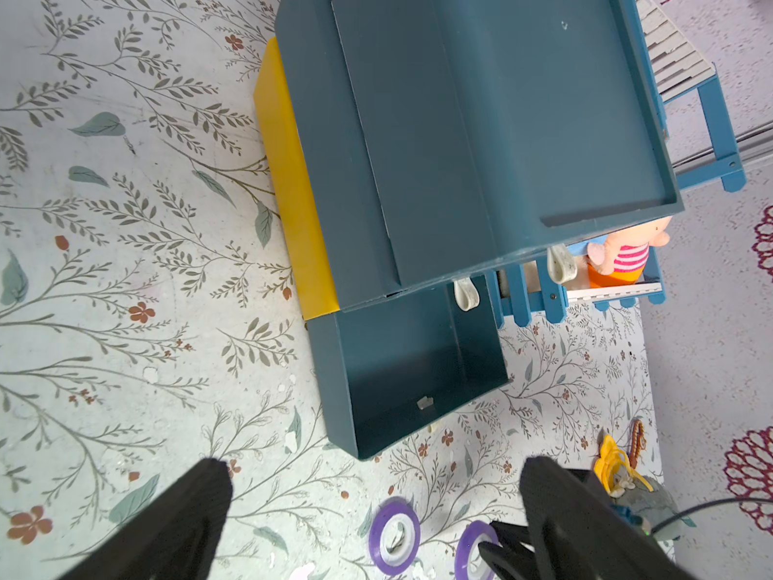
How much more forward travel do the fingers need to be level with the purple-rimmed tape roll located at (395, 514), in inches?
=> The purple-rimmed tape roll located at (395, 514) lies ahead of the gripper tips, along the gripper axis, by 4.8 inches.
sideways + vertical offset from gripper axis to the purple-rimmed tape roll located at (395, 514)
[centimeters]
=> To center the purple-rimmed tape roll located at (395, 514) on the tool axis, the gripper moves 1.1 centimeters to the right and 22.5 centimeters down.
